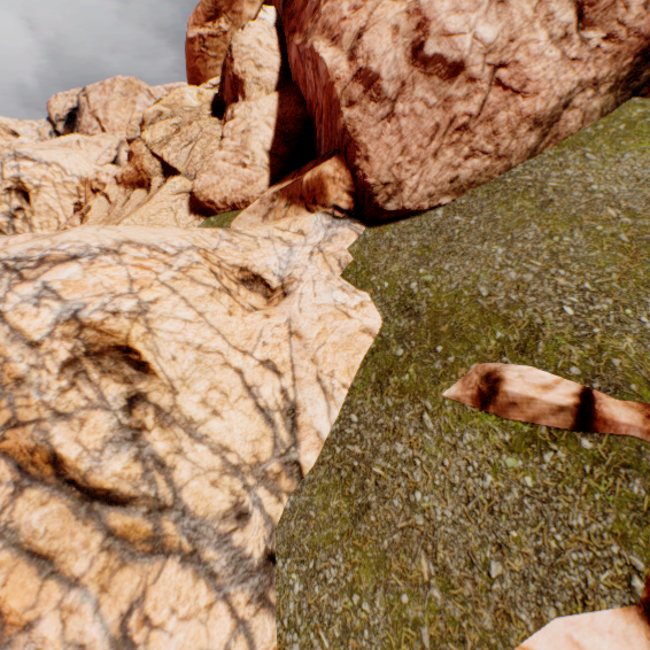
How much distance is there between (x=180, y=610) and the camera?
8.19 ft

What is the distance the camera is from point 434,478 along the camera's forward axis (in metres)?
2.95

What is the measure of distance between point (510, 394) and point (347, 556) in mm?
1838

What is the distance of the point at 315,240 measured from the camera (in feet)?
16.9

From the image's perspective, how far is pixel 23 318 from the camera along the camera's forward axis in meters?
2.77

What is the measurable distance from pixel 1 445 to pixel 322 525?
2452 millimetres

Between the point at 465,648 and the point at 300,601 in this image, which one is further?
the point at 300,601

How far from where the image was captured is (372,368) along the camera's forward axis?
3806 millimetres

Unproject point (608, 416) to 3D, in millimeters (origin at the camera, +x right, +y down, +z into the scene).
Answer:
(1995, 650, 2645)

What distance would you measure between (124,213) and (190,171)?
1.93 meters

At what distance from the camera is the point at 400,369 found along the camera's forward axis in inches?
143

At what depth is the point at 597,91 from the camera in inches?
179

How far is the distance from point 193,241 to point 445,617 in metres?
4.03

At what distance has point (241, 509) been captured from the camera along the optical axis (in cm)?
297

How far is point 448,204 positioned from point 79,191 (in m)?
45.1

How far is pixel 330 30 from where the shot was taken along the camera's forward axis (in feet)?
18.9

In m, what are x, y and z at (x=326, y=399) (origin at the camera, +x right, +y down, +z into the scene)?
(0.01, 0.76, 3.71)

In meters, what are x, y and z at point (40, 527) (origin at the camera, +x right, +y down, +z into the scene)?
(-1.94, 1.38, 2.39)

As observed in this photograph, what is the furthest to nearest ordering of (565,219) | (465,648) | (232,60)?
(232,60)
(565,219)
(465,648)

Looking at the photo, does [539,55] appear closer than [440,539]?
No

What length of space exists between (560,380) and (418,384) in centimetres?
111

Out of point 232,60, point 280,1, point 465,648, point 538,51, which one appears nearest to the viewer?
point 465,648
